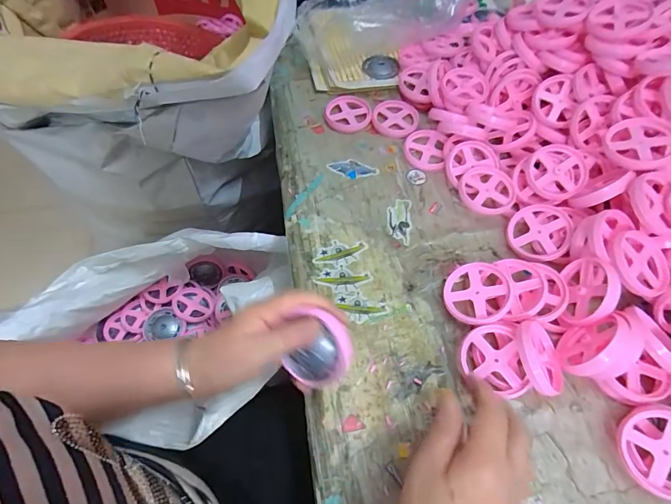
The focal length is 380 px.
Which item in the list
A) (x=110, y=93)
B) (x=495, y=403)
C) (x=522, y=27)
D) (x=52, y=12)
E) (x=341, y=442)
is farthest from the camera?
(x=52, y=12)

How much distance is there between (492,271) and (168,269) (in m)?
0.44

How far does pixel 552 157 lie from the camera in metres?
0.45

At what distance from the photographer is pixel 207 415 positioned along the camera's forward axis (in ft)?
1.10

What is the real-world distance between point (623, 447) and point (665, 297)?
14.5 cm

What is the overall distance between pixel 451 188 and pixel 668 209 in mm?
212

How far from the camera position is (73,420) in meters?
0.23

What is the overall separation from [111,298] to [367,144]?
1.416ft

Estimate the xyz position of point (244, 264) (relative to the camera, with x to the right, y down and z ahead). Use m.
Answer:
(-0.164, 0.022, 0.681)

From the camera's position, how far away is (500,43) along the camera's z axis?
1.769 feet

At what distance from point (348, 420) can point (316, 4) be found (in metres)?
0.63

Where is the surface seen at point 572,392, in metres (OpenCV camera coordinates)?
(0.217, 0.129, 0.347)

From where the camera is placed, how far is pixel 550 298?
0.37 metres

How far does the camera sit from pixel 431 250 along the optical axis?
0.43m

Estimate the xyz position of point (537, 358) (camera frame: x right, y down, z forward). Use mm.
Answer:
(177, 93, 331)

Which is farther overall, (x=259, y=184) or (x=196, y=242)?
(x=259, y=184)

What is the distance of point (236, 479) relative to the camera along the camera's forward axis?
1.515 ft

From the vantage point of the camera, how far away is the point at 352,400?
34.4cm

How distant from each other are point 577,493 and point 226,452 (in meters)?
0.37

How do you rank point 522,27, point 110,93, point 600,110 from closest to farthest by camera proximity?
point 110,93 → point 600,110 → point 522,27

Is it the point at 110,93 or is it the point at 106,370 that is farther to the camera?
the point at 110,93

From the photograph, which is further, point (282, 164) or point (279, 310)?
point (282, 164)

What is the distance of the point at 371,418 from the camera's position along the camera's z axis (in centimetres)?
33.7
